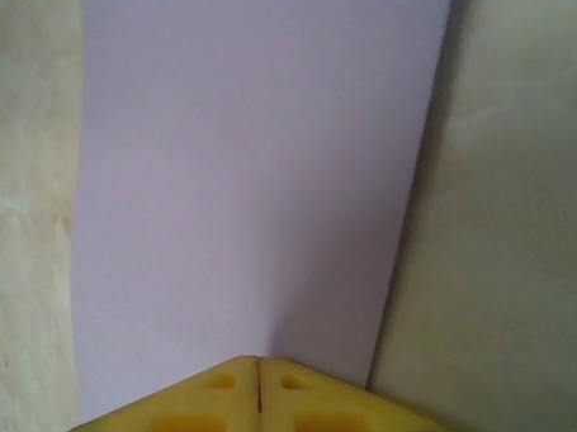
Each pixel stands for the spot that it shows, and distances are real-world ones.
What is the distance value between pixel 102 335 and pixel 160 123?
0.072 m

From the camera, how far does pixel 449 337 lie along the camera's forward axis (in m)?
0.071

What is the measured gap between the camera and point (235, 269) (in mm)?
98

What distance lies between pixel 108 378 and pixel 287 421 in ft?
0.313

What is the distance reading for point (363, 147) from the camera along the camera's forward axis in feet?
0.243

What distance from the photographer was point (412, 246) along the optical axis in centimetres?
7.2

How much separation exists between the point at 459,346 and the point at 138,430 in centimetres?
4.5

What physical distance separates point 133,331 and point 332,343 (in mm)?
67

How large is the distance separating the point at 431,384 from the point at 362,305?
0.015m

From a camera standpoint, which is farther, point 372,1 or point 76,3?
point 76,3

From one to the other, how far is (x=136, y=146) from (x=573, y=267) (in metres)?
0.091

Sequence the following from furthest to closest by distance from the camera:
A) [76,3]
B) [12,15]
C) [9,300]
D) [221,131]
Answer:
[9,300] → [12,15] → [76,3] → [221,131]

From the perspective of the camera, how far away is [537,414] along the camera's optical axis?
0.212ft

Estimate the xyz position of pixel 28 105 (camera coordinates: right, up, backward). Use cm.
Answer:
(-8.5, 3.6, -15.6)

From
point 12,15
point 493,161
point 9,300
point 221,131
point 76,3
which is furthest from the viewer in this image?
point 9,300

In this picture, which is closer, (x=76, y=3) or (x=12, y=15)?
(x=76, y=3)

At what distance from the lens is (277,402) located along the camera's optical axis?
7.4 centimetres

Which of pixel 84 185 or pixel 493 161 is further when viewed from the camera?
pixel 84 185

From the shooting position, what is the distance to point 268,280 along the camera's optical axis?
92 millimetres

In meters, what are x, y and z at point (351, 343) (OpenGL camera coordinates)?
(0.010, -0.021, -0.082)

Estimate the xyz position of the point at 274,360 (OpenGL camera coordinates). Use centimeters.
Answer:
(-0.3, -2.5, -8.9)

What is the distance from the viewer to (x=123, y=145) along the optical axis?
0.118 meters

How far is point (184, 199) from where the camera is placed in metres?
0.105
